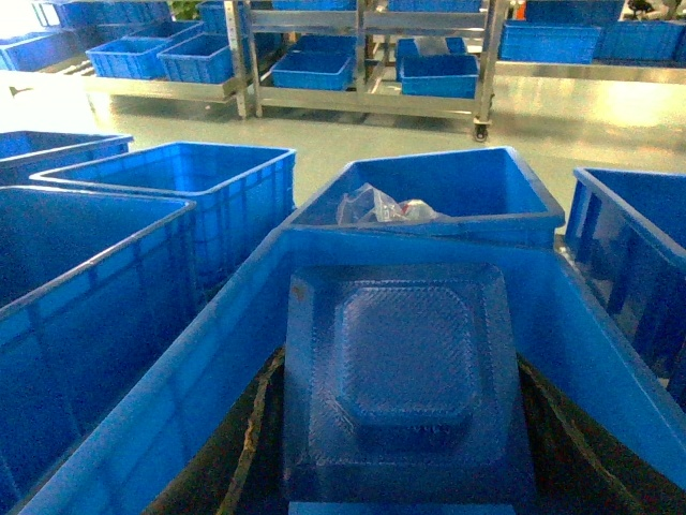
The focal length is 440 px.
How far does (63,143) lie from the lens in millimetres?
1080

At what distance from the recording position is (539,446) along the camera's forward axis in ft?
0.21

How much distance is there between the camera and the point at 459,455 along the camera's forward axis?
0.07m

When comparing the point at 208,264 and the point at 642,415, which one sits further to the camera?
the point at 208,264

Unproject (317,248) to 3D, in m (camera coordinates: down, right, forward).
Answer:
(-0.023, -0.042, 0.517)

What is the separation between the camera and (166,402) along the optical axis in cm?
26.7

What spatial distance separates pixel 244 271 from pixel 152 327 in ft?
0.64

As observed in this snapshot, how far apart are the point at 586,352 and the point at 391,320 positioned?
12.94 inches

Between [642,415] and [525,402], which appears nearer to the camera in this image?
[525,402]

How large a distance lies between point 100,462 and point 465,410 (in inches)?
8.30

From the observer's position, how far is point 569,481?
6.4 cm

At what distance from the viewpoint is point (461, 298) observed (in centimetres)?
7.9

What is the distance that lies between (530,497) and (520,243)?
0.47 meters

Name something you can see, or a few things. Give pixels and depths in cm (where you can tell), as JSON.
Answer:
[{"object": "tilted crate", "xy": [450, 182]}, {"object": "blue bin", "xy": [205, 366], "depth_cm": 31.8}]

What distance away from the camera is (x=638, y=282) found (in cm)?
56.3

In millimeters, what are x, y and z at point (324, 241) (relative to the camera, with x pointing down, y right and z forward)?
(-30, -34, 513)

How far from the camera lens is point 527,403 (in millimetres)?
66

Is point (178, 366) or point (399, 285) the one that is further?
point (178, 366)
